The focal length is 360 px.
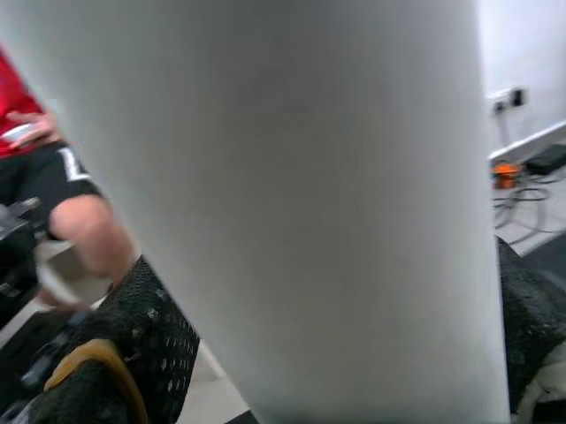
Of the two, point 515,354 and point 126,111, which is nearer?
point 126,111

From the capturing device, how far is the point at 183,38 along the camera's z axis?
0.037 meters

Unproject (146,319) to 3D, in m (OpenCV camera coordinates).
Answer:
(-0.024, 0.020, 0.060)

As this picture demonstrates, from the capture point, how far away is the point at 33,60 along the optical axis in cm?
4.3

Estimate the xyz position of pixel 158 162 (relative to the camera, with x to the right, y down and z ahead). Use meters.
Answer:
(-0.015, -0.005, 0.043)

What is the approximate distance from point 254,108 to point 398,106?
0.64 inches

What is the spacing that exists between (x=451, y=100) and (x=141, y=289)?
0.060 m

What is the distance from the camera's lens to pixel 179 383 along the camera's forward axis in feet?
0.218

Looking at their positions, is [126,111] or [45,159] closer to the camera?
[126,111]

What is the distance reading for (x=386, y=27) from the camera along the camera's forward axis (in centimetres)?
3.7

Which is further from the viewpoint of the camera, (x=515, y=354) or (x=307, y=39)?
(x=515, y=354)

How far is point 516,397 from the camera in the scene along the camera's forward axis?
0.211ft

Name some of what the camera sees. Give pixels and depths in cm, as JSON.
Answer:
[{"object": "leg", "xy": [292, 193], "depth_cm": 4.2}]

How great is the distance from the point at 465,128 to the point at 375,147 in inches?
0.64

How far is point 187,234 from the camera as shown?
0.047 metres

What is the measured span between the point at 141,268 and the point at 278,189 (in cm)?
4.6

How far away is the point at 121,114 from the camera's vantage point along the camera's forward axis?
0.136ft

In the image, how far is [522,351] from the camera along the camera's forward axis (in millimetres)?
60
